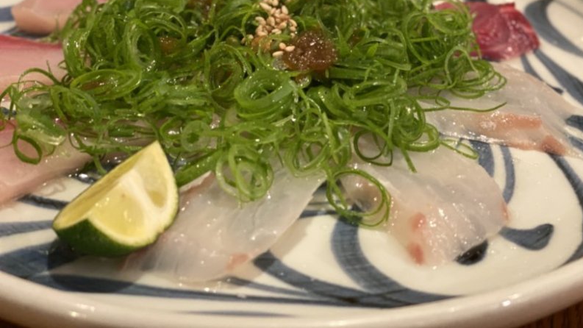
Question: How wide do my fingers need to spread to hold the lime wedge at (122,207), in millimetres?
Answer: 23 millimetres.

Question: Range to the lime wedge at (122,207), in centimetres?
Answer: 34.6 centimetres.

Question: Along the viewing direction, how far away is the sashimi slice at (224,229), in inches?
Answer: 14.0 inches.

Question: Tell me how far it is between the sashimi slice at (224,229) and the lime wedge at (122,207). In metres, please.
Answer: 0.031 metres.

